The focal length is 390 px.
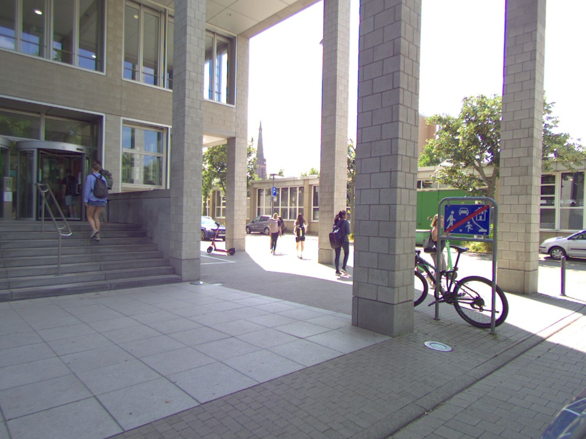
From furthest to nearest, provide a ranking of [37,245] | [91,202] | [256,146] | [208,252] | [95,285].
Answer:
[256,146] → [208,252] → [91,202] → [37,245] → [95,285]

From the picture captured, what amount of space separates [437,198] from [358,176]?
22887 millimetres

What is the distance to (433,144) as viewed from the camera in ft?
70.3

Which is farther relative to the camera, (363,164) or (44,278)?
(44,278)

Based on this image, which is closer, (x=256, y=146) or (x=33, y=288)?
(x=33, y=288)

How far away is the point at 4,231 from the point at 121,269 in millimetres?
2689

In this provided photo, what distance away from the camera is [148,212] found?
33.1ft

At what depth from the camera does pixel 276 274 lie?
32.4 feet

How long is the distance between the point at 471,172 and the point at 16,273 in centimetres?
2110

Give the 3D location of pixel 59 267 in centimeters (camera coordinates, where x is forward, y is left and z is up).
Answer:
(726, 455, -91)

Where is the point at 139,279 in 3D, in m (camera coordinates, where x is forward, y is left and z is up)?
(8.07, 3.28, -1.23)

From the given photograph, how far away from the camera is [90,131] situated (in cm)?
1332

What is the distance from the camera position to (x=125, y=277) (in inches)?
320

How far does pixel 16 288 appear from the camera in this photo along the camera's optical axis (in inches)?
261

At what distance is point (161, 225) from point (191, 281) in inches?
65.8

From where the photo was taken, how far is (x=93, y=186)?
8.72 meters

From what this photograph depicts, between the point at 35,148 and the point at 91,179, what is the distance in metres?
4.44

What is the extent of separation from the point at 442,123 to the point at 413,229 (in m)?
19.9

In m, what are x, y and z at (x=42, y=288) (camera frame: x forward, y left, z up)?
(6.84, 4.61, -1.22)

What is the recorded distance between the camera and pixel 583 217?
2240cm

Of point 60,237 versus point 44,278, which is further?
point 60,237

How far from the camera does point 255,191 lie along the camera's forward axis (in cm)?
3962

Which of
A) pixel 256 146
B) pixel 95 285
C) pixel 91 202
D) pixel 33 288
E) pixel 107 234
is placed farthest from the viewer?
pixel 256 146
